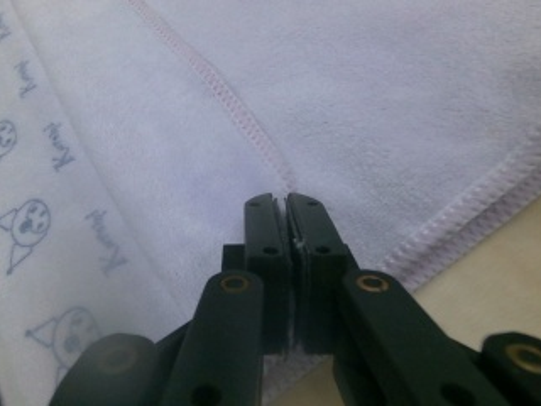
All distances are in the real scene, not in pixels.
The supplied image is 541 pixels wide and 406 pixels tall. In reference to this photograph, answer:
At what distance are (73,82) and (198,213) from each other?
0.105 metres

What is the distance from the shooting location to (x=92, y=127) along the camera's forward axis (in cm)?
16.4

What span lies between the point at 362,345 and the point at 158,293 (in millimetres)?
76

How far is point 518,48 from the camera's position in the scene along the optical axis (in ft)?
0.378

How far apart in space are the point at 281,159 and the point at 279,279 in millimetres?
61

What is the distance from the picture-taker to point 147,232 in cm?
13.3

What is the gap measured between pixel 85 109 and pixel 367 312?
0.529 feet

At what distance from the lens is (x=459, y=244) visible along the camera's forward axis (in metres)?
0.097

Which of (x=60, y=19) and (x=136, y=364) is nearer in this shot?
(x=136, y=364)

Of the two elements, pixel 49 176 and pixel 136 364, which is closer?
pixel 136 364

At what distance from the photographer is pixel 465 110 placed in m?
0.112

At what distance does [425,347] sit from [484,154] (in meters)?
0.068

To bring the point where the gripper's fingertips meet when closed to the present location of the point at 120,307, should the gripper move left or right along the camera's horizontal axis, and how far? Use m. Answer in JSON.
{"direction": "left", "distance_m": 0.052}

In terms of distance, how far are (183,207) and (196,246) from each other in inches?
0.76

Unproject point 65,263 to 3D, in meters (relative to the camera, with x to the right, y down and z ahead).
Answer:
(-0.079, 0.023, 0.135)

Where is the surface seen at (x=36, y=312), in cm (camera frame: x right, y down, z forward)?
(-8.6, 4.0, 12.9)

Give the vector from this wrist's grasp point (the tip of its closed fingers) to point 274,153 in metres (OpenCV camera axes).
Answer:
(0.000, -0.024, 0.020)

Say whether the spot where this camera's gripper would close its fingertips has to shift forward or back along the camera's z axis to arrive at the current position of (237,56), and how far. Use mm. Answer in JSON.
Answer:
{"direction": "forward", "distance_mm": 52}

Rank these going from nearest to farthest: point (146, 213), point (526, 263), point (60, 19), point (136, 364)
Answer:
point (136, 364)
point (526, 263)
point (146, 213)
point (60, 19)

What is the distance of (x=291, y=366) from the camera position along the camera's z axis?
9.3 cm

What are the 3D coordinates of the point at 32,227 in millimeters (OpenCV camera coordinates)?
(-101, 10, 149)

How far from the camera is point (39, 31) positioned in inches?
7.60

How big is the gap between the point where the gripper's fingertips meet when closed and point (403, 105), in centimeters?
5.6

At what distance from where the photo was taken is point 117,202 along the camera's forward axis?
0.473 feet

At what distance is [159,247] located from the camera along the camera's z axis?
127 mm

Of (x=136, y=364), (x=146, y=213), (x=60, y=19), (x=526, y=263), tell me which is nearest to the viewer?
(x=136, y=364)

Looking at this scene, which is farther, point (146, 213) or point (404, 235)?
point (146, 213)
